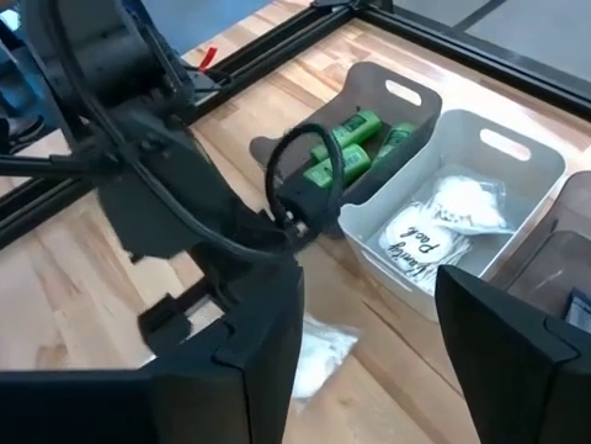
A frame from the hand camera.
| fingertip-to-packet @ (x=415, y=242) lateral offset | 6 cm right |
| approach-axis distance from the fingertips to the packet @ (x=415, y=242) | 28 cm |
